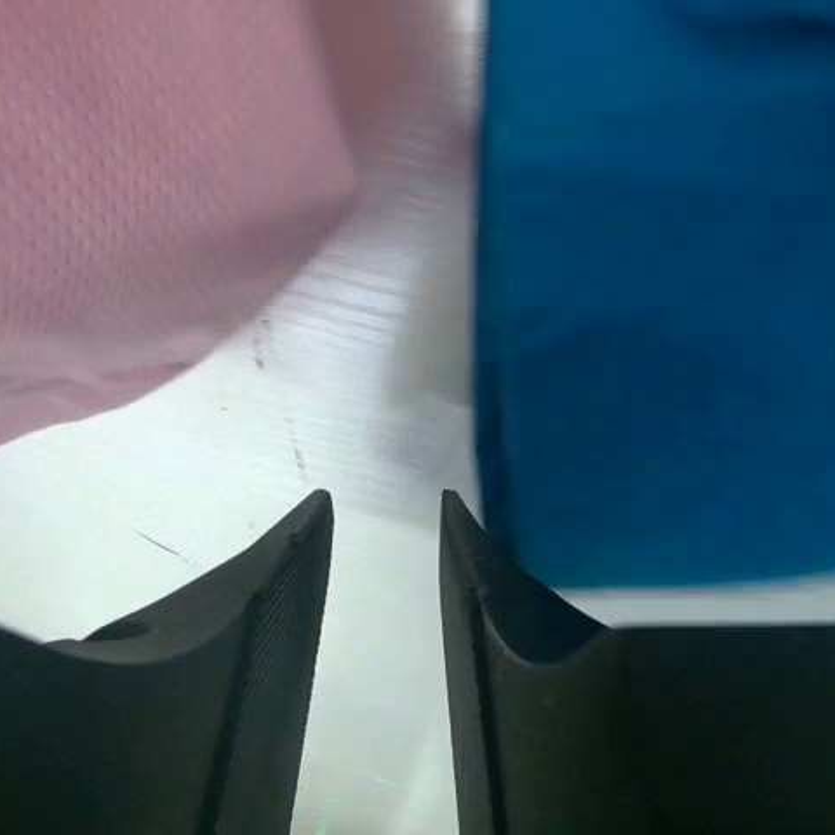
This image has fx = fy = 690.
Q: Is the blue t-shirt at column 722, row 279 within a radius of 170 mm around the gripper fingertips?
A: yes
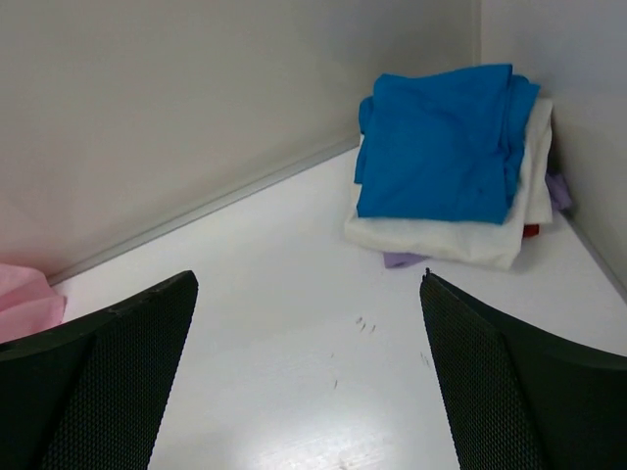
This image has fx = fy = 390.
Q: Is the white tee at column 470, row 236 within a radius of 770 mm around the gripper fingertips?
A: yes
